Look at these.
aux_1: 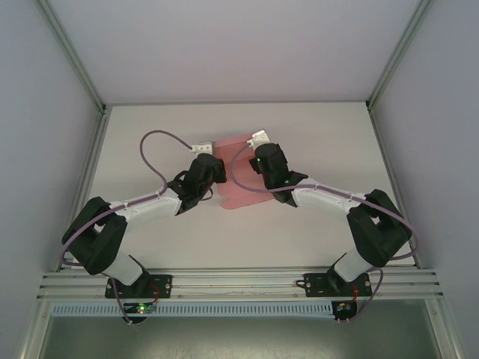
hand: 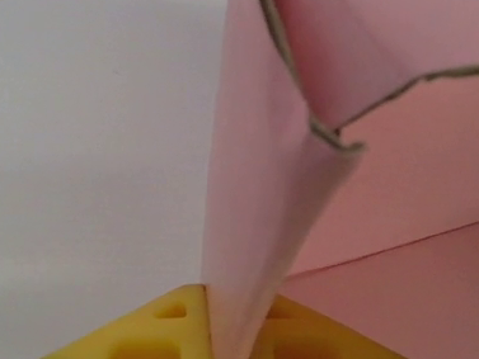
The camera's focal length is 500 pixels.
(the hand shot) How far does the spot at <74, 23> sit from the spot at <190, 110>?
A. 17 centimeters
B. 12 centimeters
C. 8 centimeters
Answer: C.
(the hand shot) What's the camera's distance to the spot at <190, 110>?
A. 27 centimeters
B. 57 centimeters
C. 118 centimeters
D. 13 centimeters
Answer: A.
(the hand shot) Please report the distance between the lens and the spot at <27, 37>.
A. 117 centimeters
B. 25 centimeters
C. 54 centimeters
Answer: B.
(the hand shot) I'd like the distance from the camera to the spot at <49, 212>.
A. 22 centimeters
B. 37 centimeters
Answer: A.
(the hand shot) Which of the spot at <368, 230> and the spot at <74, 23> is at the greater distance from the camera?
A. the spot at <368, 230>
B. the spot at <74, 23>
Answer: B.
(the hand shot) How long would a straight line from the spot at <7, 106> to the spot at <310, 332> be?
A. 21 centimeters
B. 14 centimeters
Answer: A.
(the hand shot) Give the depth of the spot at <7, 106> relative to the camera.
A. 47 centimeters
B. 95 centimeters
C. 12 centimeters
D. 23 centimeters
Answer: D.
